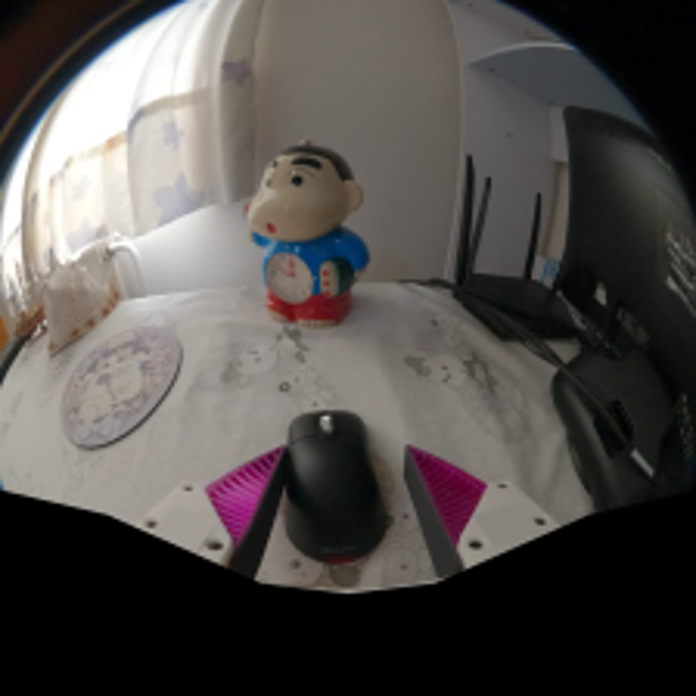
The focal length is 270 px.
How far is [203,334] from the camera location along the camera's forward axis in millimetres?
324

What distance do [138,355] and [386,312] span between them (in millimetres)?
354

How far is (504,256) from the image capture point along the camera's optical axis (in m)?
0.571

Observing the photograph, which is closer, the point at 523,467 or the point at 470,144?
the point at 523,467

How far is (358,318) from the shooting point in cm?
35.8

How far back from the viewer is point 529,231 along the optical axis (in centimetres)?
52.6

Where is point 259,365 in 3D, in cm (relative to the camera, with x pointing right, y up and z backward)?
(-9.6, -2.0, -28.3)

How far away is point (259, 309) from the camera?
1.221 ft

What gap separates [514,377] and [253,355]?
304 millimetres

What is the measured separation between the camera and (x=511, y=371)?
283 millimetres

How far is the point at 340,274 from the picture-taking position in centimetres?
29.6

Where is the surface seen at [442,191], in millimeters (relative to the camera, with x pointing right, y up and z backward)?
(219, 362, -528)

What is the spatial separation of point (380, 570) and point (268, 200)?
13.01 inches

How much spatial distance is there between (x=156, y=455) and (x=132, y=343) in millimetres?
215

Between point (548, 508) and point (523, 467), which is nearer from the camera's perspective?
point (548, 508)

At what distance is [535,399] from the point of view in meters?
0.248

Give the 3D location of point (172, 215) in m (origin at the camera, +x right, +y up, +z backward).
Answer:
(-0.389, 0.289, -0.452)

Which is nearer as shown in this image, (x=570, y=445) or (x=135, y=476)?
(x=135, y=476)

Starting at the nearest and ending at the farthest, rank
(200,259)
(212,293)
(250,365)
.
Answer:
(250,365), (212,293), (200,259)

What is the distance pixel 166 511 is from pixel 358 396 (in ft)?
0.663

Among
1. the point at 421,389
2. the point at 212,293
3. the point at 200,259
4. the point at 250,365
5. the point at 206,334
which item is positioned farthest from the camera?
the point at 200,259

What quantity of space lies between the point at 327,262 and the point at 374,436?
18.6cm

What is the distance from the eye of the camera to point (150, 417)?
0.214 metres
